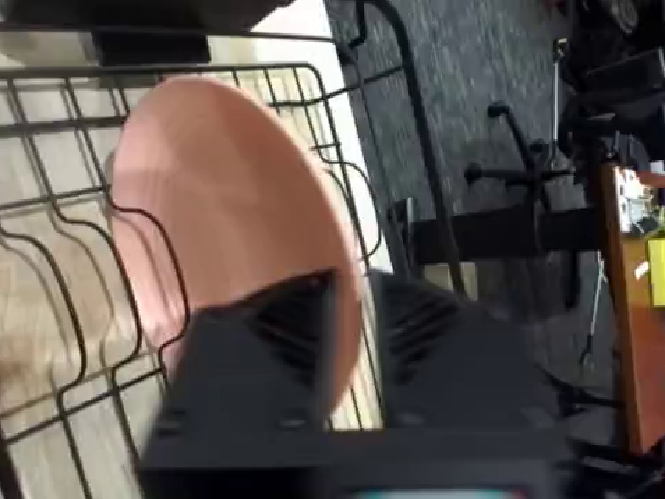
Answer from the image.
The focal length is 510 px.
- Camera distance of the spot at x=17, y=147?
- about 0.27m
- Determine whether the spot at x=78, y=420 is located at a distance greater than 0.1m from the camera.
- yes
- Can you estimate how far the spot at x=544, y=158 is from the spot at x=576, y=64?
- about 1.22m
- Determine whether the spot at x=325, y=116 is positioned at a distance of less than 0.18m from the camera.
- no
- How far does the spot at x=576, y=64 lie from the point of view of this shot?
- about 3.57m
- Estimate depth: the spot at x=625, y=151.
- about 1.36m
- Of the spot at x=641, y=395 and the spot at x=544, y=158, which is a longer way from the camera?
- the spot at x=544, y=158
